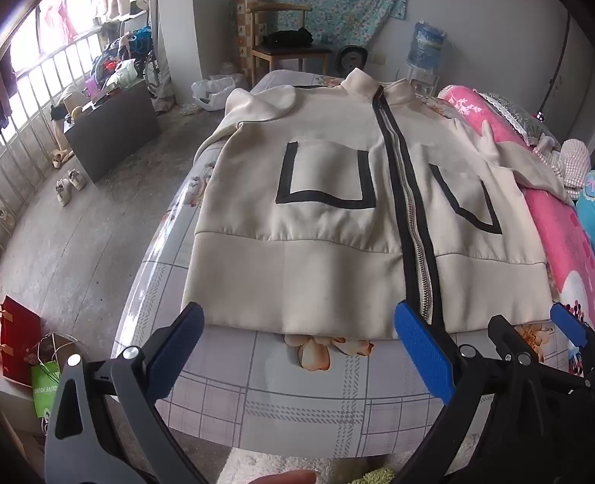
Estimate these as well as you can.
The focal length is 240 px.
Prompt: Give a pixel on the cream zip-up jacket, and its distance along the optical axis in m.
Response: column 329, row 240, 0.22 m

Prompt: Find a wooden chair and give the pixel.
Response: column 286, row 45

